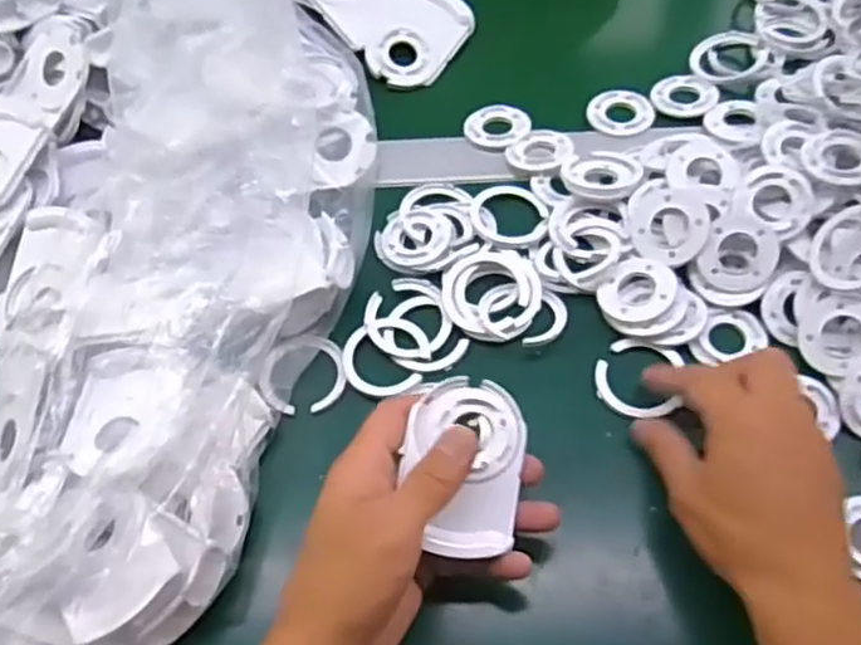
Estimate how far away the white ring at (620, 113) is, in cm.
53.4
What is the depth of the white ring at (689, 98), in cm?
53.6
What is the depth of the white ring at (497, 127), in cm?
53.2
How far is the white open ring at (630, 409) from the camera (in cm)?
44.0
